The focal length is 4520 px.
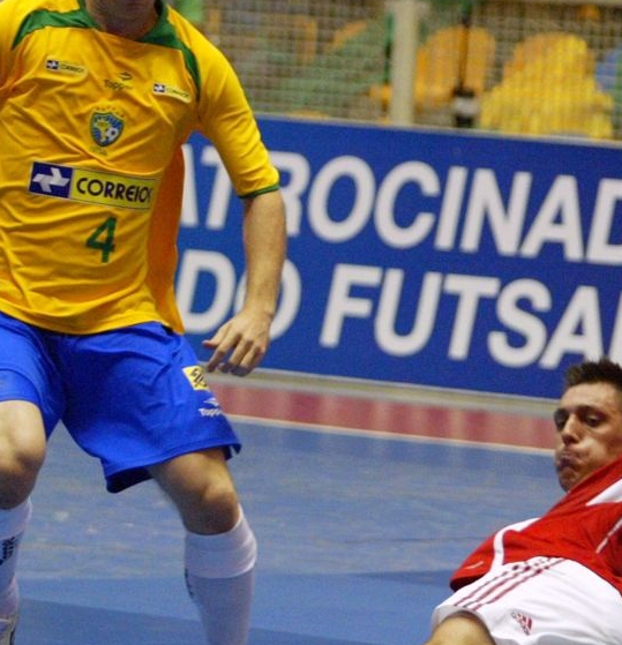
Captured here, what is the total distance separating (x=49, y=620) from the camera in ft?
46.8

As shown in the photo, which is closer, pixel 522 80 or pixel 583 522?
pixel 583 522

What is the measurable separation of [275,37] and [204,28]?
604 mm

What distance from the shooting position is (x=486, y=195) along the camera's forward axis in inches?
1042

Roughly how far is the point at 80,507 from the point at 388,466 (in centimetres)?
320

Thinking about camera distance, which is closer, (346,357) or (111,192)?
(111,192)

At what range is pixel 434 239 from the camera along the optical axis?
87.3 ft

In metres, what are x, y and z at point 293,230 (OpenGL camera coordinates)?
(-0.10, 0.56, -27.34)

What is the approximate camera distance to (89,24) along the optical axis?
11.9 metres

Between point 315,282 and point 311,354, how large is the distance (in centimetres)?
44

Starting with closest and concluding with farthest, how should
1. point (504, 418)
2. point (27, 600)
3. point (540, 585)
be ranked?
point (540, 585) < point (27, 600) < point (504, 418)

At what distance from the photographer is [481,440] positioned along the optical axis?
23.9 metres

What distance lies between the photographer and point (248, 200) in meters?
12.0

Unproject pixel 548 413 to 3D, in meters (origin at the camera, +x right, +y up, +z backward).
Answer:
(1.37, -0.53, -26.01)

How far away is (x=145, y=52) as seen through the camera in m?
11.9

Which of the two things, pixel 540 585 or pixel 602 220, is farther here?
pixel 602 220

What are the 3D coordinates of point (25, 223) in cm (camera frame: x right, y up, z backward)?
(-74, 26, -1175)

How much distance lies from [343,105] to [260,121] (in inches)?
43.8

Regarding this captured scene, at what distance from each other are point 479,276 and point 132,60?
1456 cm

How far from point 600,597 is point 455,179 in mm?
15996

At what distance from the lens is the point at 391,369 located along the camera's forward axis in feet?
87.6

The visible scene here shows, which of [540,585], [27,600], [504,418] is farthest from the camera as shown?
[504,418]

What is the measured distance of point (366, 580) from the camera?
16305mm
